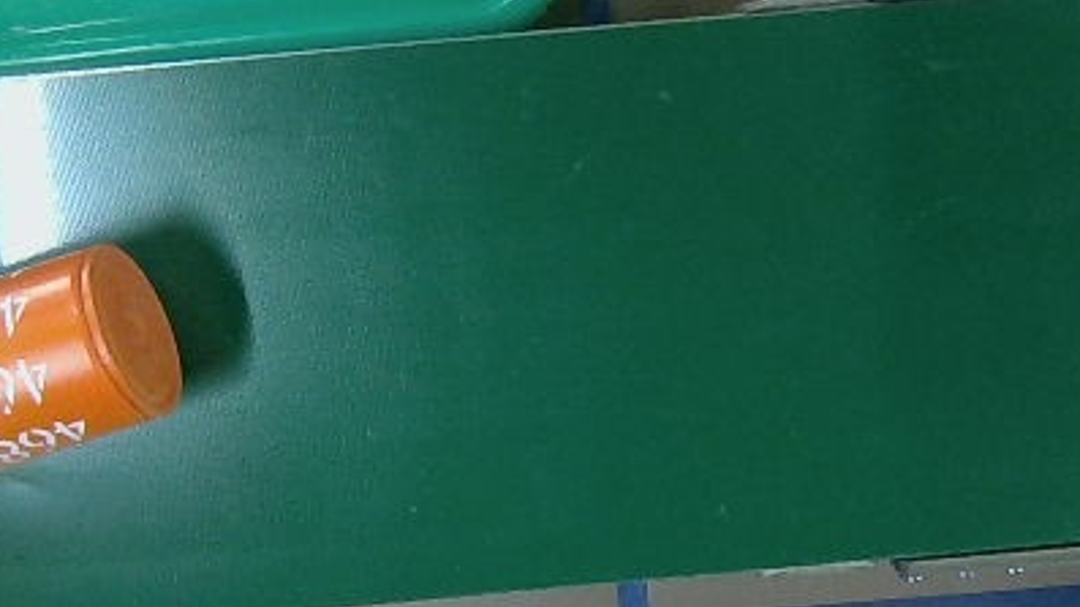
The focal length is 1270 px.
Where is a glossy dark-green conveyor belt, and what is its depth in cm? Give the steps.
Pixel: (744, 289)
Edges: (420, 44), (466, 592)
Size in the image = sqrt((466 - 420)^2 + (592 - 44)^2) = 550 px
Actual size ≈ 14.7 cm
Distance = focal length * actual size / size in the image = 1270 * 14.7 / 550 = 33.9 cm
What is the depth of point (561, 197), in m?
0.33
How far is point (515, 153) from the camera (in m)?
0.33
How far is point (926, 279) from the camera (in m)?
0.34
